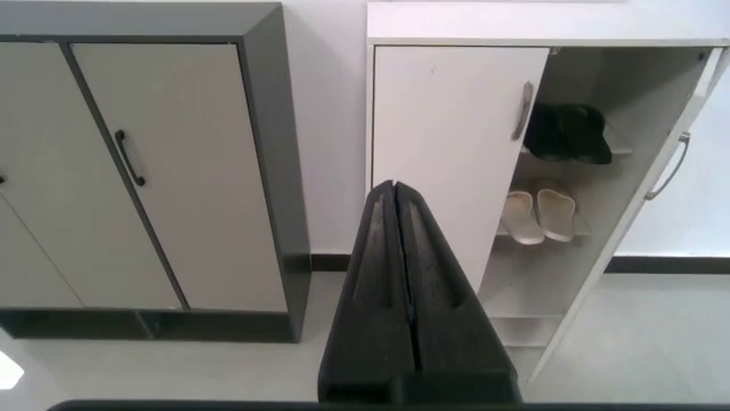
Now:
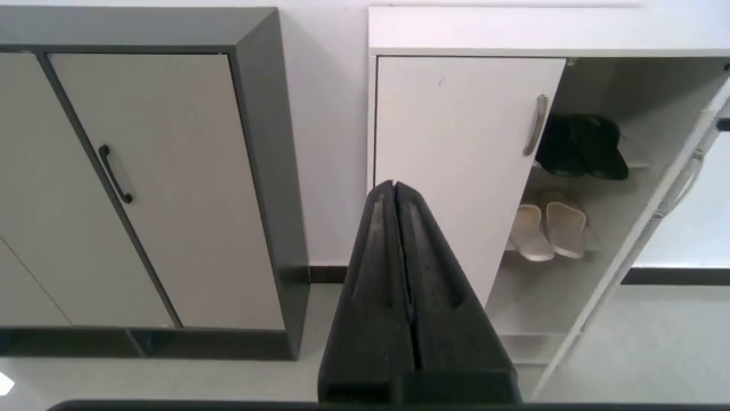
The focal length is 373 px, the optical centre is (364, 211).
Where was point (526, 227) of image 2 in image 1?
[518, 213]
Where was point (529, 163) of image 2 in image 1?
[517, 148]
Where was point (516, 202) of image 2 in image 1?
[506, 187]
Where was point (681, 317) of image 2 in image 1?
[669, 303]
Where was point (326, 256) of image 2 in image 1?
[327, 244]
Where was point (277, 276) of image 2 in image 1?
[281, 262]
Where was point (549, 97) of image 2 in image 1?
[534, 84]
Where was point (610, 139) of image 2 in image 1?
[596, 126]
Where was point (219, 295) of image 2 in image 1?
[225, 277]
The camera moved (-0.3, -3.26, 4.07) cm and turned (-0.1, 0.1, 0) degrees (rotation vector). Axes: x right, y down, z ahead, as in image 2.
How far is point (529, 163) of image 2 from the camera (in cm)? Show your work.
Same point in image 1: (517, 148)
Lens distortion: small
Without the rotation = (517, 148) rotated by (0.1, -0.1, 0) degrees = (516, 147)
Parallax in y = 147 - 163 = -16 px
Pixels from centre = 147 - 211 = -64 px
Depth = (focal length * move down - pixels from centre * move ahead) / parallax = (373 * (-3.26) - (-64) * 4.07) / (-16) = (-1215.98 - (-260.48)) / (-16) = -955.5 / (-16) = 59.7 cm
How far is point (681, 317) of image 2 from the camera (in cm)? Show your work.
Same point in image 1: (669, 303)
Lens distortion: small
Without the rotation = (669, 303) rotated by (0.1, -0.1, 0) degrees = (668, 302)
Parallax in y = 302 - 317 = -15 px
Pixels from centre = 302 - 211 = 91 px
Depth = (focal length * move down - pixels from centre * move ahead) / parallax = (373 * (-3.26) - 91 * 4.07) / (-15) = (-1215.98 - 370.37) / (-15) = -1586.35 / (-15) = 105.8 cm
